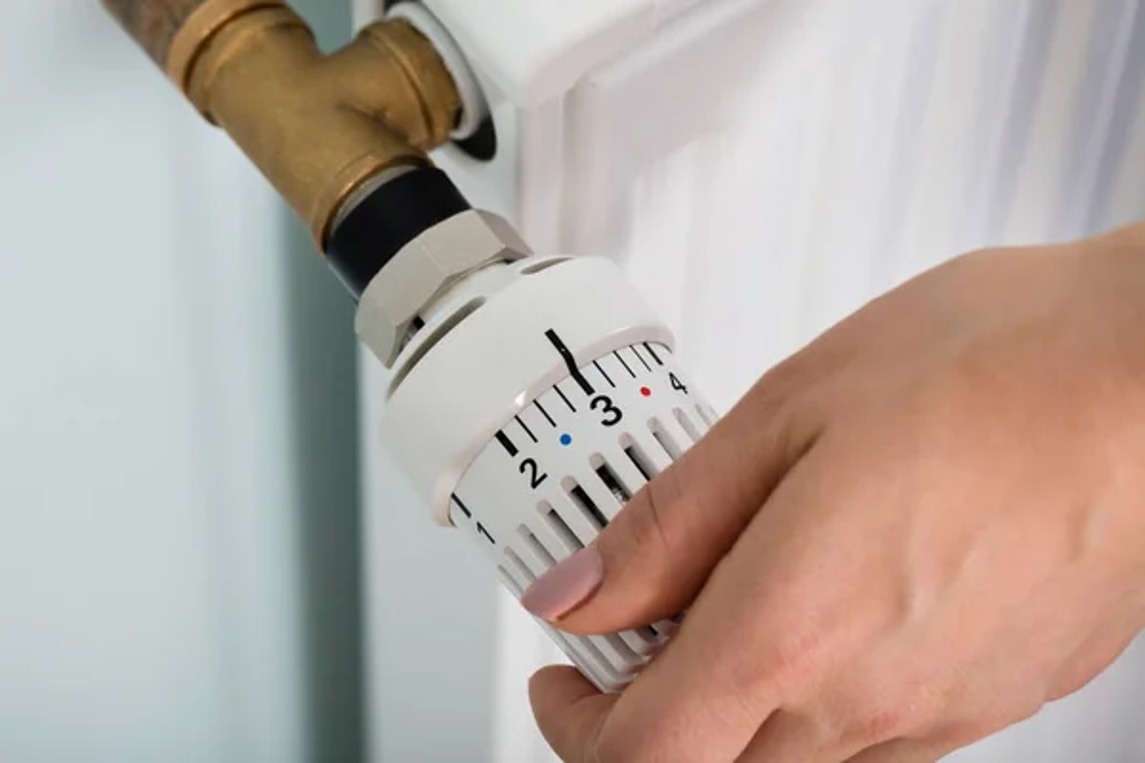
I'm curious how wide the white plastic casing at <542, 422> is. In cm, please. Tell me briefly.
In reality, the white plastic casing at <542, 422> is 5cm wide.
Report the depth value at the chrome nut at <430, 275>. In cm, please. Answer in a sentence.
The range from the camera to the chrome nut at <430, 275> is 40cm.
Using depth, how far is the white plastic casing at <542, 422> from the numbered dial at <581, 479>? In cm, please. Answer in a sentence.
The distance separating the white plastic casing at <542, 422> and the numbered dial at <581, 479> is roughly 1cm.
